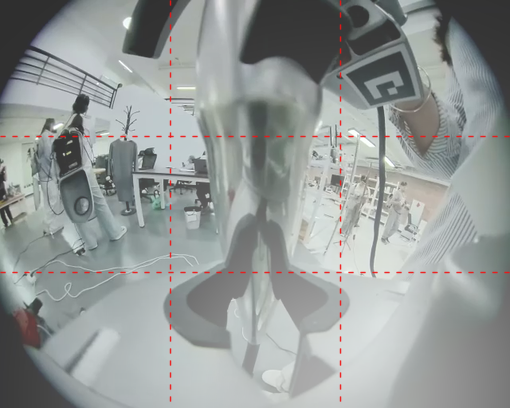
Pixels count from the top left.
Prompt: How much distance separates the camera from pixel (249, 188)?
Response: 6.2 cm

